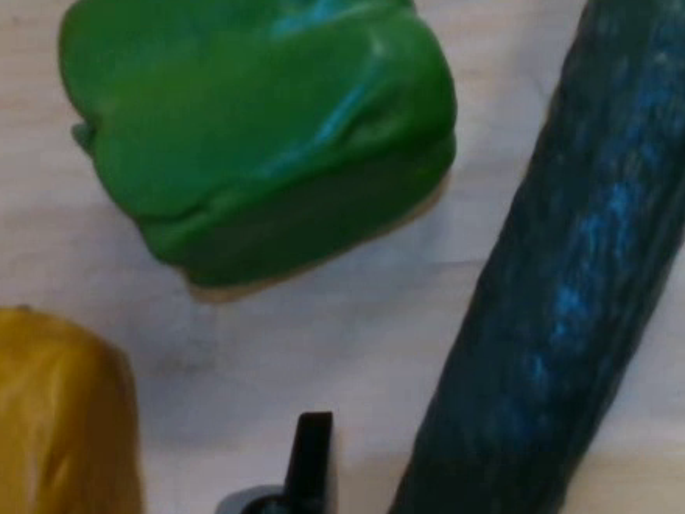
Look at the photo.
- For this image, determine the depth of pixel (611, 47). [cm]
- approx. 20.6cm
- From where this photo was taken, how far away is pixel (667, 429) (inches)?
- approx. 8.9in
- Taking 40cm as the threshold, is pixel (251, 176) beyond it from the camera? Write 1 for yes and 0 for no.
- 0
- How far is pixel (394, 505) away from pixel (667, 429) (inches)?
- approx. 2.7in
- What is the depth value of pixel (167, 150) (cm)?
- approx. 19.5cm
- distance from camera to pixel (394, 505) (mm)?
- approx. 214mm
